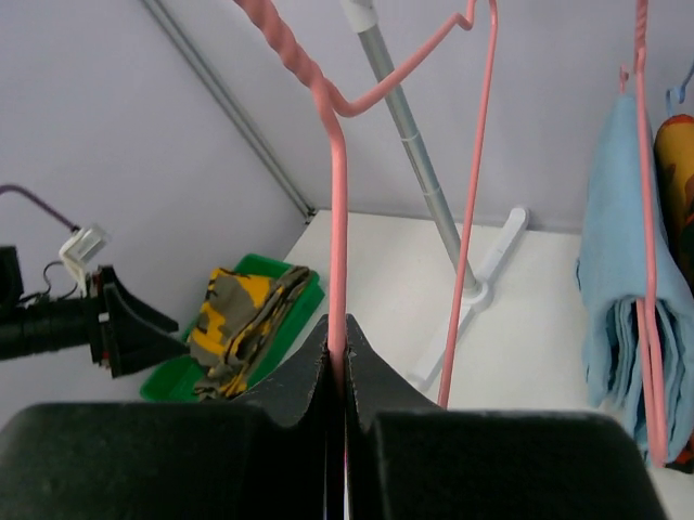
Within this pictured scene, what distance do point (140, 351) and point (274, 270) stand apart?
46.8cm

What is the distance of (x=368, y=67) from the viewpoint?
66.0cm

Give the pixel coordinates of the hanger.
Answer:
(337,217)

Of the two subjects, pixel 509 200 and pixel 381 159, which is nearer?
pixel 509 200

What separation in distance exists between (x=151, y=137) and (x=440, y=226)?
590 mm

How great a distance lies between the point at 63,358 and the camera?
0.76 meters

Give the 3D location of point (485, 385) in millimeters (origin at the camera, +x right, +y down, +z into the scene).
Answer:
(195, 171, 597)

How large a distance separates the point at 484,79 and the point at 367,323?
43.4 cm

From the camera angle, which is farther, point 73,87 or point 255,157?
point 255,157

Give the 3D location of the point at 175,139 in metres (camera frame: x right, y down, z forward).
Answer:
(-0.343, -0.249, 0.845)

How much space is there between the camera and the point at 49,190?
2.302 ft

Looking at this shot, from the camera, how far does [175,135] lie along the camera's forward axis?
2.769ft

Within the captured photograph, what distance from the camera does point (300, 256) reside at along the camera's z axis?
983mm

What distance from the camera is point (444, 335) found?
0.66 m

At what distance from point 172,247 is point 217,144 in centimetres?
24.1

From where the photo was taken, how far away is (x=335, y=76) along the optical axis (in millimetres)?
710

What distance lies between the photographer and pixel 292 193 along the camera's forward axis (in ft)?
3.51

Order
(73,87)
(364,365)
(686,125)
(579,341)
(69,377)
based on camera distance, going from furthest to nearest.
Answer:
(69,377) > (73,87) > (579,341) > (686,125) > (364,365)
